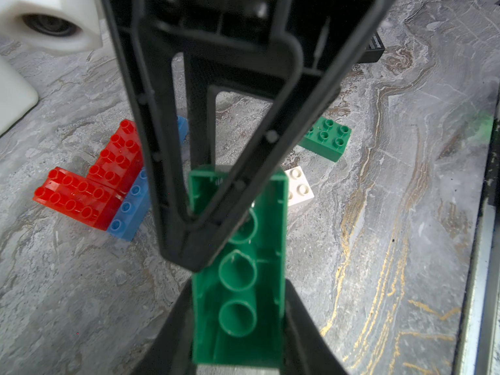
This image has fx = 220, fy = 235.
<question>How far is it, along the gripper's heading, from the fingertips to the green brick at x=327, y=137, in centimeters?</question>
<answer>The green brick at x=327, y=137: 15.1cm.</answer>
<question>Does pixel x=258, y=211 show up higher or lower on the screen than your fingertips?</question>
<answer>Pixel x=258, y=211 is higher in the image.</answer>
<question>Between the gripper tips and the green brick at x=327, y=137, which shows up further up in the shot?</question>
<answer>In the shot, the green brick at x=327, y=137 appears further up.</answer>
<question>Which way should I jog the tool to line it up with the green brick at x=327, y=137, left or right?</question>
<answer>Right for the green brick at x=327, y=137.</answer>
